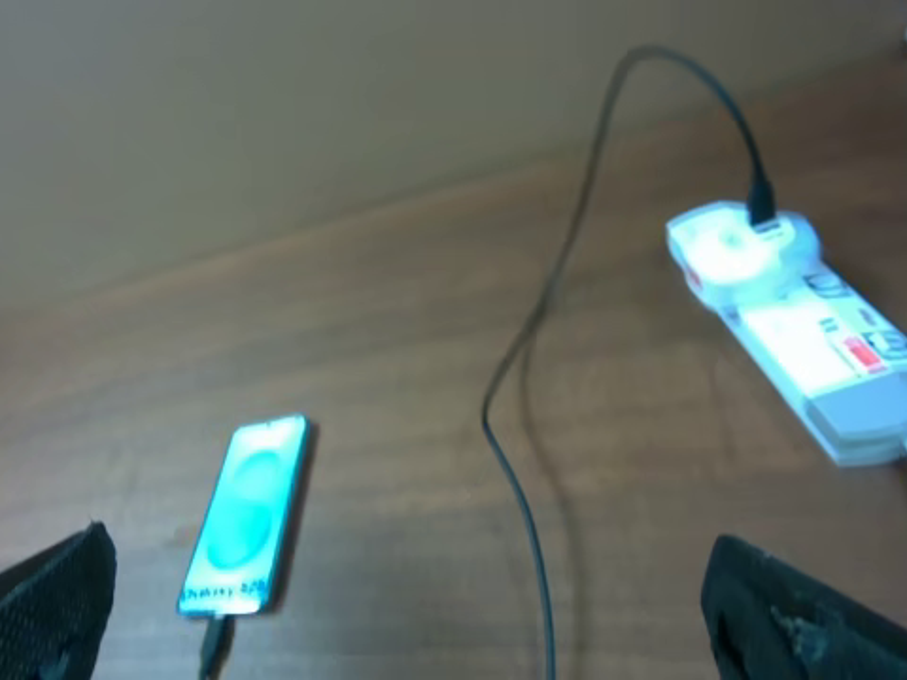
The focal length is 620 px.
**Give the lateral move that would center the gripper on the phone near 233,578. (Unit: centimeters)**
Left 11.2cm.

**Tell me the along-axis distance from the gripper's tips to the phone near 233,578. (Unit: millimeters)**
213mm.

